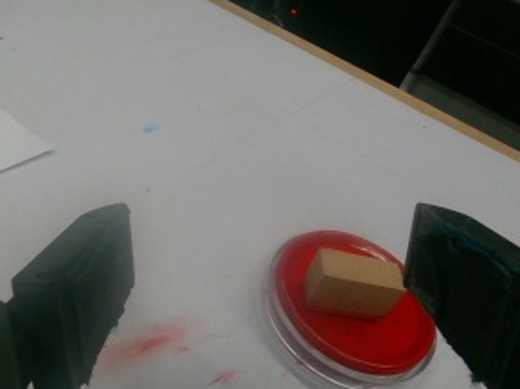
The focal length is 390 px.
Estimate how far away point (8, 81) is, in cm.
25.0
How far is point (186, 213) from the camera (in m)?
0.207
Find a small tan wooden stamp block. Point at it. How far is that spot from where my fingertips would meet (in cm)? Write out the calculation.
Where the fingertips would meet: pixel (269, 238), depth ≈ 11.2 cm
Small tan wooden stamp block: pixel (353, 281), depth ≈ 15.1 cm
Ahead = object depth - fingertip depth = 15.1 - 11.2 = 3.9 cm
Right of the fingertips ≈ 3.5 cm
Down from the fingertips ≈ 1.9 cm
Straight-line distance = √(ahead² + right² + down²) = √(3.9² + 3.5² + 1.9²) = 5.6 cm
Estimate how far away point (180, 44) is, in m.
0.367
